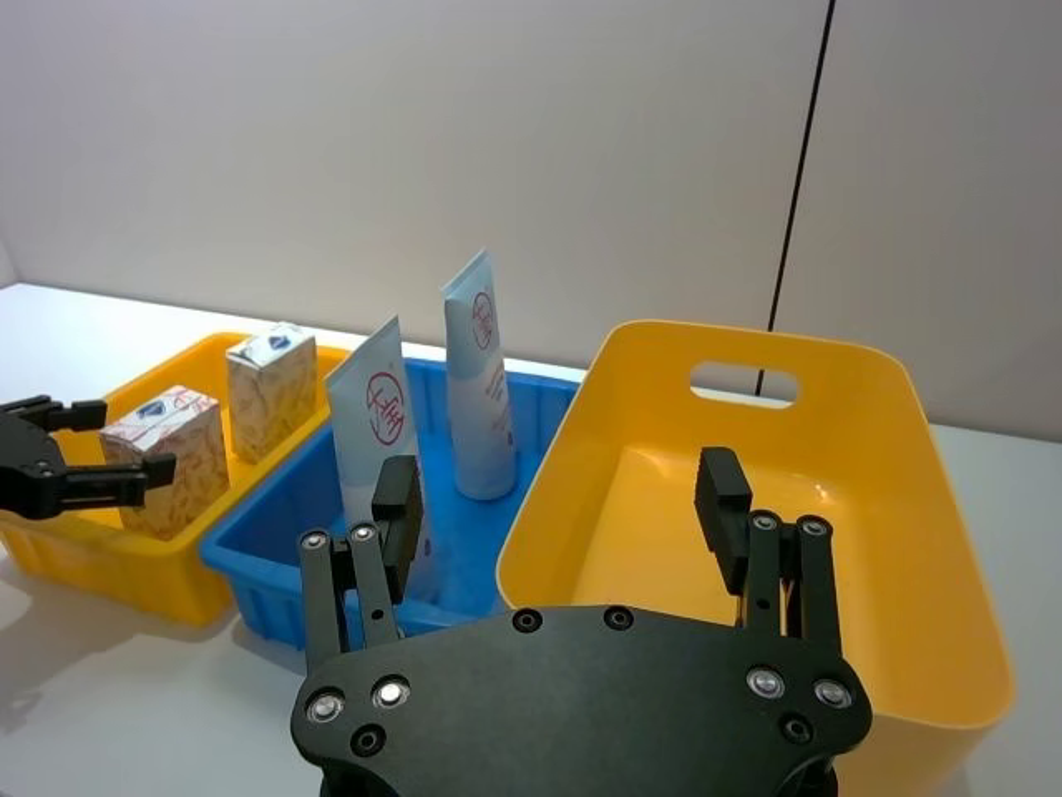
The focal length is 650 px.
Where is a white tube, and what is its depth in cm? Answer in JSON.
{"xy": [477, 391], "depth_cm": 42.2}
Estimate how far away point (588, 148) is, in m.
0.57
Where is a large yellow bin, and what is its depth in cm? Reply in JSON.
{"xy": [606, 532], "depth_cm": 45.9}
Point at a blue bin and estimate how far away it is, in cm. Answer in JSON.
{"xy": [253, 547], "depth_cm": 37.1}
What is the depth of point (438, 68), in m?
0.56
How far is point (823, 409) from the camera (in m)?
0.46
